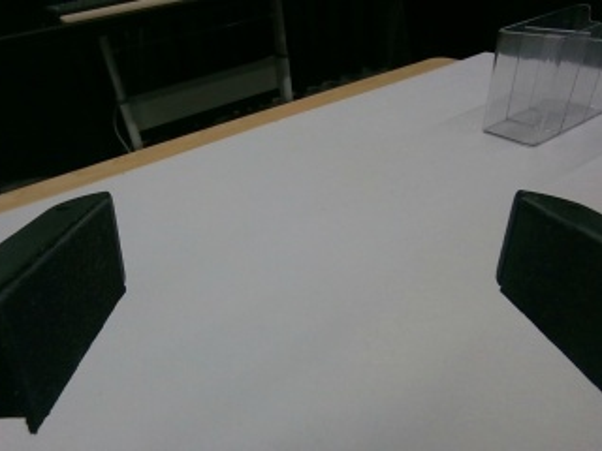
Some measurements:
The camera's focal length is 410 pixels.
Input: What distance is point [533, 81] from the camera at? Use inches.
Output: It's 15.6 in away.
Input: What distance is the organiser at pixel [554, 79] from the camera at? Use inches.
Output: It's 15.0 in away.
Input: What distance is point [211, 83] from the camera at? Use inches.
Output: It's 72.6 in away.
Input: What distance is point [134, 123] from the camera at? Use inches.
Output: It's 68.4 in away.
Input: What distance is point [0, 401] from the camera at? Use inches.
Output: It's 2.3 in away.
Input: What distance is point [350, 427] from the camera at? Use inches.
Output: It's 7.9 in away.
